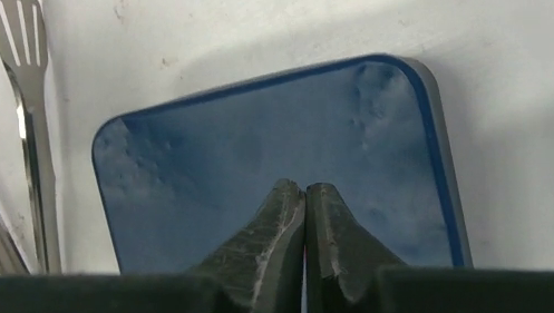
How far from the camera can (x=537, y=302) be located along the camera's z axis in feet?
0.101

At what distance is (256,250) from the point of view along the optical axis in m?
0.091

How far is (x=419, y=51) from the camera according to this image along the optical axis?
0.260 m

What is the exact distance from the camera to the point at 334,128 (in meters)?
0.218

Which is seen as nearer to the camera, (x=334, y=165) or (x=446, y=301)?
(x=446, y=301)

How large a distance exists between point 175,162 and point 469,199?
16.0 centimetres

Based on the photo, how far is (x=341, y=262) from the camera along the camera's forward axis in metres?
0.083

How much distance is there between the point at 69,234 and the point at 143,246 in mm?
146

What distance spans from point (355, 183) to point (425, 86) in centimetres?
5.3

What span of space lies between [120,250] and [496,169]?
0.690ft

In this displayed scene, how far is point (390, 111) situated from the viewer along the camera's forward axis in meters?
0.207

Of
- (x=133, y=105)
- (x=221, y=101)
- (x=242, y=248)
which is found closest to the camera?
(x=242, y=248)

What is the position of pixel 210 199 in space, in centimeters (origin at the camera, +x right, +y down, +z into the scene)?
(-3.3, 2.2, 25.0)

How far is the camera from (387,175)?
21.2 cm

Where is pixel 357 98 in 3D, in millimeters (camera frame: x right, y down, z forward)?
(36, -26, 212)

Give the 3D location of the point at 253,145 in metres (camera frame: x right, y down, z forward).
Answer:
(-0.011, -0.006, 0.235)

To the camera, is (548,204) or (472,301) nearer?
(472,301)

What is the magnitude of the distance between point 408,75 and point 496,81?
0.245ft

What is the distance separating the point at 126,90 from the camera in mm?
346

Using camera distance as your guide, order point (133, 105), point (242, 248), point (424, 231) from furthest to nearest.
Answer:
point (133, 105) → point (424, 231) → point (242, 248)

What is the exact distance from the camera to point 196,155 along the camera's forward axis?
0.819 ft

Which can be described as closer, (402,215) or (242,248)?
(242,248)

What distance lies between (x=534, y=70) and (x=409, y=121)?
0.288ft
